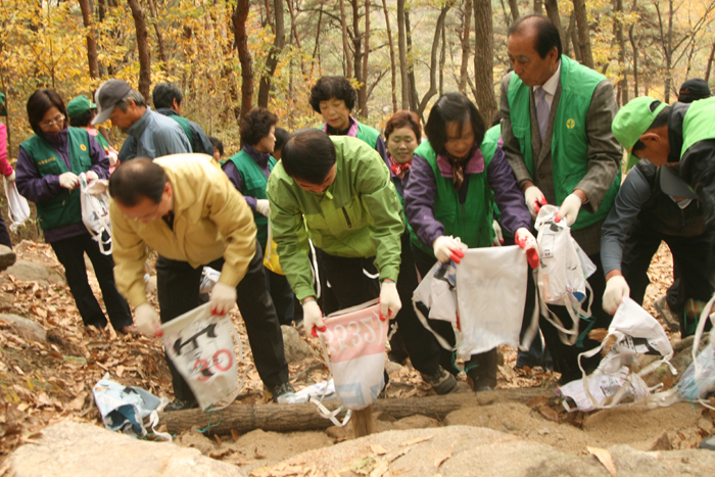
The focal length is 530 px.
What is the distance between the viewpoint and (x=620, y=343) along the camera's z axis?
2.82m

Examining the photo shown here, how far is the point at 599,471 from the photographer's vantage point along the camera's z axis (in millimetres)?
2061

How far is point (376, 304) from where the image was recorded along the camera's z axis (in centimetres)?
292

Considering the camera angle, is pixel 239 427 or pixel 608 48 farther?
pixel 608 48

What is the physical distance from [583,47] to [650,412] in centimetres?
759

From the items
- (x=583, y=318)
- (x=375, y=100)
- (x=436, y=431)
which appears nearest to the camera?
(x=436, y=431)

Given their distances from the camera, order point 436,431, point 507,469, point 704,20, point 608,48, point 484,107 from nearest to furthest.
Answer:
1. point 507,469
2. point 436,431
3. point 484,107
4. point 608,48
5. point 704,20

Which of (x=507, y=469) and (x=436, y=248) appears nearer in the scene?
(x=507, y=469)

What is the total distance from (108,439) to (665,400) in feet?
9.87

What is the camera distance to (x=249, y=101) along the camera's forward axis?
675 centimetres

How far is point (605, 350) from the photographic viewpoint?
3.29 m

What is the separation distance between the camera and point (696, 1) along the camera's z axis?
22.1 metres

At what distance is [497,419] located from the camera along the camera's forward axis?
3.17 metres

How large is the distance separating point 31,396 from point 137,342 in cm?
160

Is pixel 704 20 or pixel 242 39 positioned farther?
pixel 704 20

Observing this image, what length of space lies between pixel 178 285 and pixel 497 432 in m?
2.08

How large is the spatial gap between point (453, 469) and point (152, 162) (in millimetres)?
2050

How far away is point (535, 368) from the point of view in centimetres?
471

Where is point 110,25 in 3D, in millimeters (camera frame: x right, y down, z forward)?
(-3528, -3053, 7527)

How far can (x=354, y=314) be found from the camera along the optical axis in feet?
9.36

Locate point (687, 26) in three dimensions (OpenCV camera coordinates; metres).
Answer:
(15.41, -9.91, 24.55)

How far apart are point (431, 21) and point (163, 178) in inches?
997

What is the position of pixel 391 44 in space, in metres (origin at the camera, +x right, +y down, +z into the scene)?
(1.12, -6.35, 17.22)
